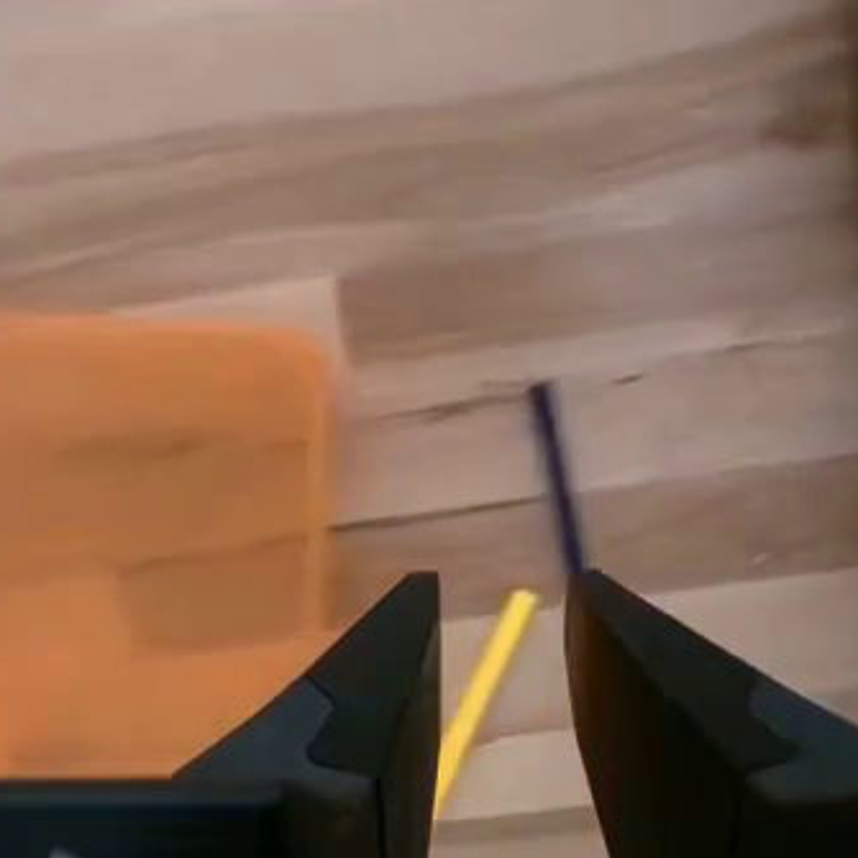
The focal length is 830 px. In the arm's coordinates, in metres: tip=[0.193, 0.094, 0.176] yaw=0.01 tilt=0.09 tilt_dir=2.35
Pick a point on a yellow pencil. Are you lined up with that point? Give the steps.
Yellow pencil: at (523, 603)
Where the gripper would land: (501, 360)
Error right in the picture ≈ 0.010 m
Error up in the picture ≈ -0.091 m
Picture right, in the arm's axes = (cos(yaw), sin(yaw)) = (cos(0.01), sin(0.01)) = (1.000, 0.010)
Picture up, in the arm's axes = (-sin(yaw), cos(yaw)) = (-0.010, 1.000)
Move = error right * picture right + error up * picture up = 0.010 * (1.000, 0.010) + (-0.091) * (-0.010, 1.000) = (0.011, -0.091) m
New position = tip + move = (0.193, 0.094) + (0.011, -0.091) = (0.204, 0.003) m
Distance to move = sqrt(0.011^2 + (-0.091)^2) = 0.092 m
Lined up (within 0.02 m)? 0.092 >= 0.02, so no
